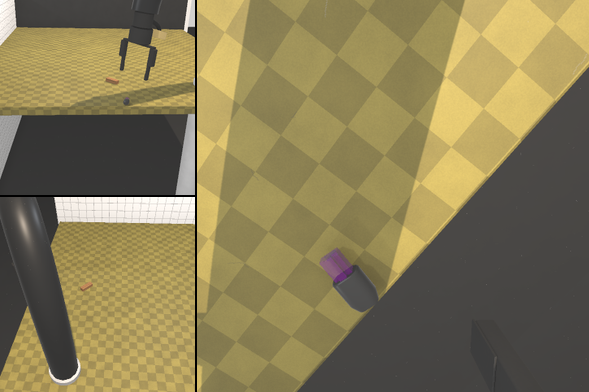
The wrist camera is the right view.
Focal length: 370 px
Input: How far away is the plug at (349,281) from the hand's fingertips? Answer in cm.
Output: Around 7.9 cm to the plug at (349,281).
